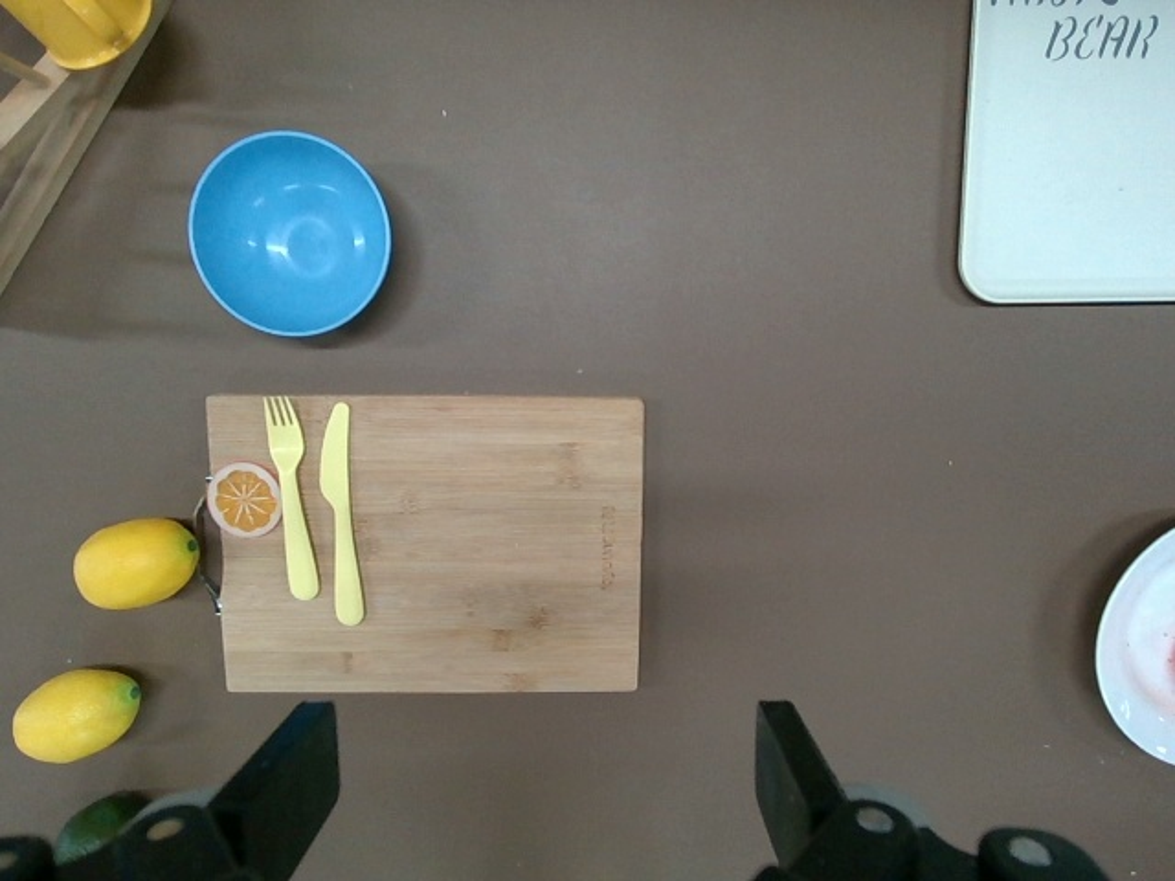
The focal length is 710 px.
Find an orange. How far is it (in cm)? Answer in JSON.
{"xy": [243, 490], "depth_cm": 54.0}
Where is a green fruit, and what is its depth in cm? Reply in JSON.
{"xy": [96, 825], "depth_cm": 55.0}
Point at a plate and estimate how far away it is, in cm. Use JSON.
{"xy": [1135, 632], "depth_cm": 59.3}
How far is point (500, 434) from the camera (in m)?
0.545
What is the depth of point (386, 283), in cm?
53.8
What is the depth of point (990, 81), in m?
0.532
